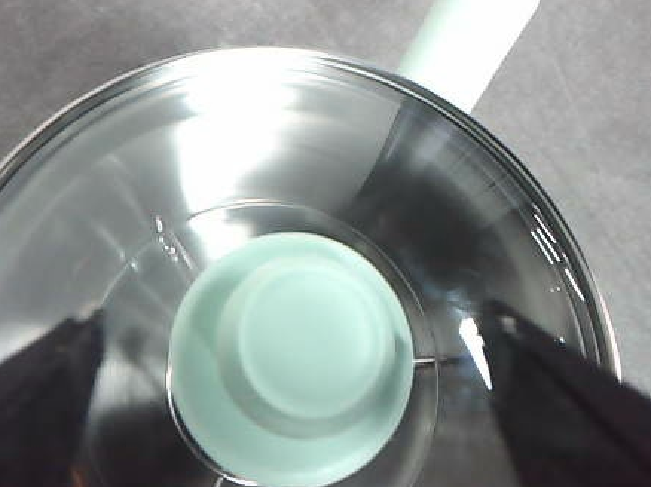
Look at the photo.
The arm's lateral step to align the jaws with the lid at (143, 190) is 40 mm left.
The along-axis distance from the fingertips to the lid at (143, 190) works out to 59 mm.
